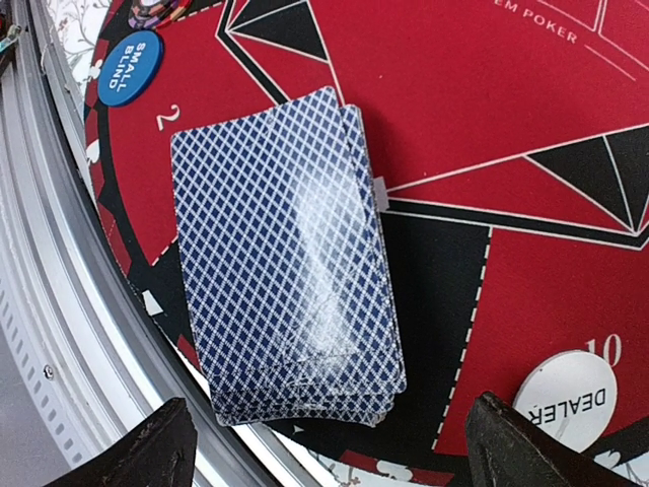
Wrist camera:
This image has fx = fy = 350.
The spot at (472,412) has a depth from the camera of 0.093 m.
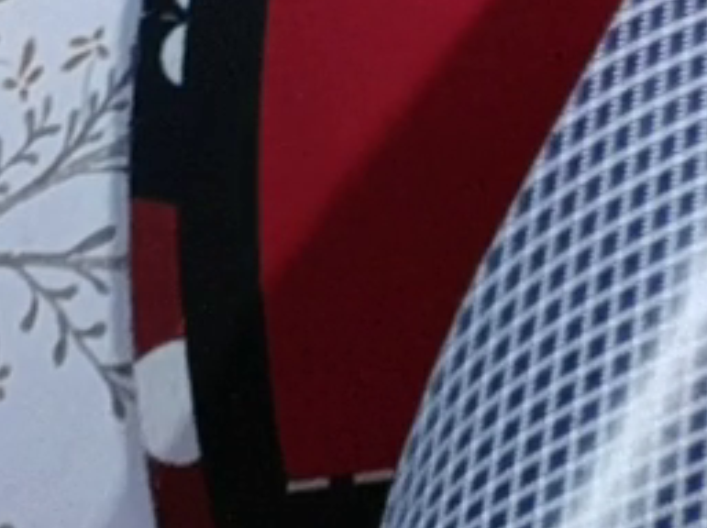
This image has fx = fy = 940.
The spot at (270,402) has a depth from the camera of 0.104 m.
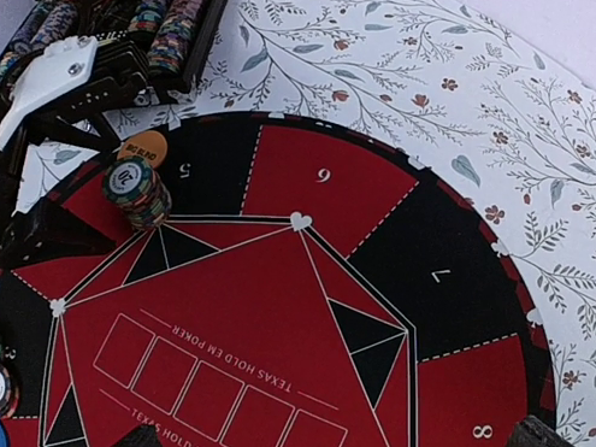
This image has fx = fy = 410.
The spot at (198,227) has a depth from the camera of 0.310 m.
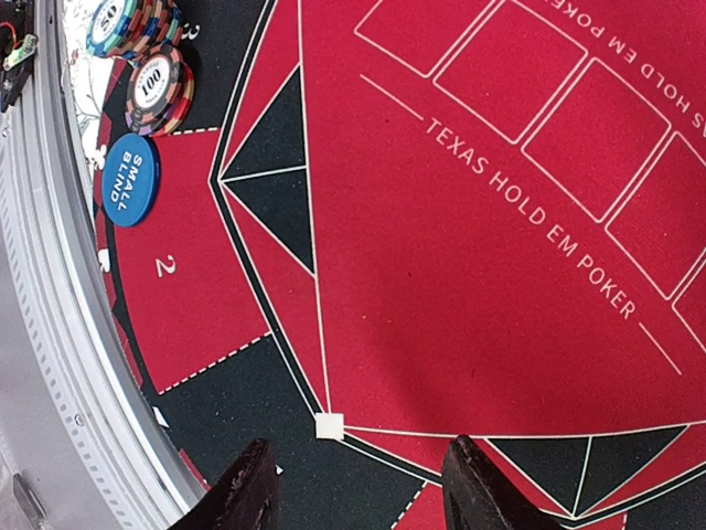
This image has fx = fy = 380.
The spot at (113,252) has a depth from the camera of 0.178 m.
